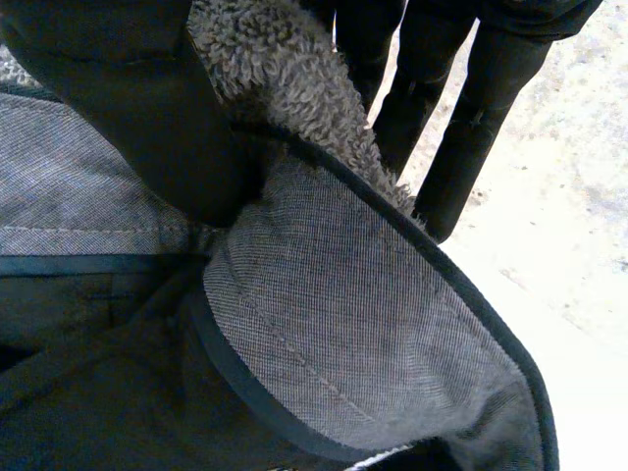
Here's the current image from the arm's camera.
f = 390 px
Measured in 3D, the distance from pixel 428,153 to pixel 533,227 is 18.1 cm.
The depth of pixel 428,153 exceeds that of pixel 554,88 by 9.6 cm.
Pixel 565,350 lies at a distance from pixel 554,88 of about 34.6 cm.
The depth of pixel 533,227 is 53.8 cm.
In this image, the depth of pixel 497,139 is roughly 53.8 cm.
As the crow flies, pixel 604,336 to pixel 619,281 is 8.1 cm.
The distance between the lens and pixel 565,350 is 51.3 cm.
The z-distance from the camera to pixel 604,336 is 52.3 cm.
